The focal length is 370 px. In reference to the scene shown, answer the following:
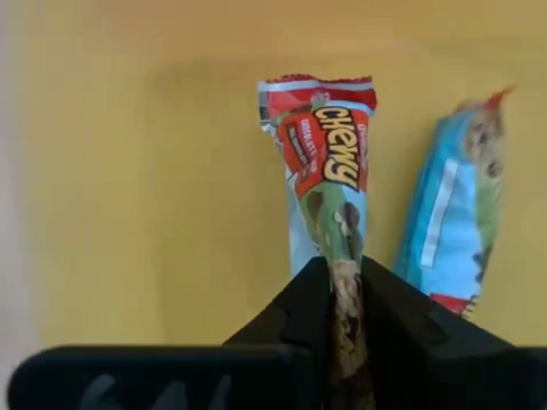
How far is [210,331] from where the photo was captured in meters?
0.165

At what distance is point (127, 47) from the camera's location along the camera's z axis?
0.560 ft

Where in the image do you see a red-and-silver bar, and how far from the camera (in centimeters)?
(323, 160), 10.2 centimeters

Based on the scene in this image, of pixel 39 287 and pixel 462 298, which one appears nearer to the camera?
pixel 462 298

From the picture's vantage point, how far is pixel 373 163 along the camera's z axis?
0.167 meters

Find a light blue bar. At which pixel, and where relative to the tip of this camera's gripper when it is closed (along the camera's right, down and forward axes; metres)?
[456, 211], offset (0.052, -0.017, 0.030)

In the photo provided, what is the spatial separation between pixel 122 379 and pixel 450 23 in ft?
0.637

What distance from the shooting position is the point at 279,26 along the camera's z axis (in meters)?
0.170

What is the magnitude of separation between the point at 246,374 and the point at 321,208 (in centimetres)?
6.6

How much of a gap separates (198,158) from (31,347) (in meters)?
0.108

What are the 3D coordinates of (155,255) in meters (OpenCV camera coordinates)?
(-0.051, 0.022, 0.167)

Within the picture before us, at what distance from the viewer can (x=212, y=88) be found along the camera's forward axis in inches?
6.67

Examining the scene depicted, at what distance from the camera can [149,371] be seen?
0.035 metres

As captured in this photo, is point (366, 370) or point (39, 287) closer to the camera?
point (366, 370)

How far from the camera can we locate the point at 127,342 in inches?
6.53

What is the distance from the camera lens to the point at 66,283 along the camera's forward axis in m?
0.167

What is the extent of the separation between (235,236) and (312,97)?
0.077m

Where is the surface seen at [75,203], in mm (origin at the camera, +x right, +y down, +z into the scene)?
(-86, -1, 168)
